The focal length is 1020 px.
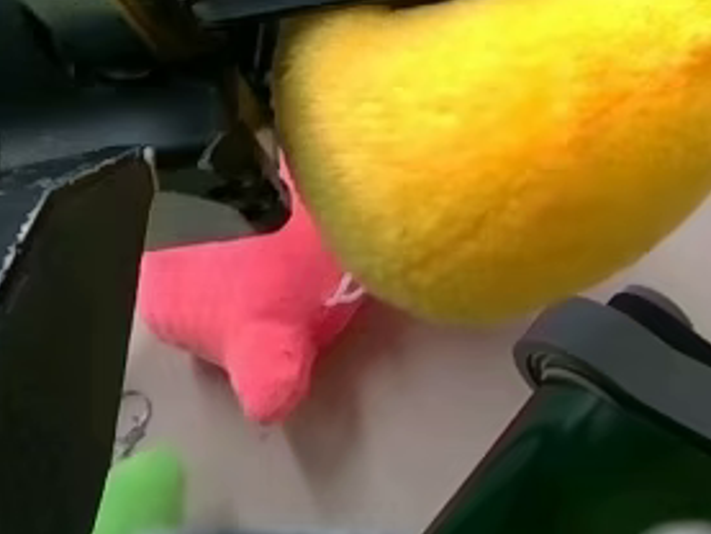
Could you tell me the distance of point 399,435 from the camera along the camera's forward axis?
27.8 centimetres

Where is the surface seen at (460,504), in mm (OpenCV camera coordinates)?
(20, 43, 193)

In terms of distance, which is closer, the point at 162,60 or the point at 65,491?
the point at 65,491

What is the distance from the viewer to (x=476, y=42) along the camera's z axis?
105 mm

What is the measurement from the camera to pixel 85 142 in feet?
0.388

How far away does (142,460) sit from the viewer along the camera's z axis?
0.867 feet

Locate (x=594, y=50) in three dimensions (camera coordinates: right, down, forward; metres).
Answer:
(0.025, -0.022, 0.101)

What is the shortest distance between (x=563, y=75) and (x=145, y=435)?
0.227 metres

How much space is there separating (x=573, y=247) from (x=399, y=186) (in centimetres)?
2.0

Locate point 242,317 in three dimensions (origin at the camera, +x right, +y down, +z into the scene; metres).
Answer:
(-0.029, 0.012, 0.269)

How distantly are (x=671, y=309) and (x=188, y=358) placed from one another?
0.525 ft

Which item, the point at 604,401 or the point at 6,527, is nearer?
the point at 6,527

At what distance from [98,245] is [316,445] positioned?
20.0 centimetres

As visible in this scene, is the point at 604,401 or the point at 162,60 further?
the point at 604,401

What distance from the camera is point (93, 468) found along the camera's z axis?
88 mm

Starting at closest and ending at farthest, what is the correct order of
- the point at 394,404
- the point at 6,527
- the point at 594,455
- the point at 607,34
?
the point at 6,527
the point at 607,34
the point at 594,455
the point at 394,404

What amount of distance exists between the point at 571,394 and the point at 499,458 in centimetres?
1.8

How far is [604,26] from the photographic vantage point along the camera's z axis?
102 millimetres

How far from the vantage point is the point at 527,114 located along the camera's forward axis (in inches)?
3.99

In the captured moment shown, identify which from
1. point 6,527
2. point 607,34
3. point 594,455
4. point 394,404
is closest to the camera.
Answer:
point 6,527

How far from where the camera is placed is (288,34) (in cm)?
11.8

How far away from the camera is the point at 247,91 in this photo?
0.399 ft
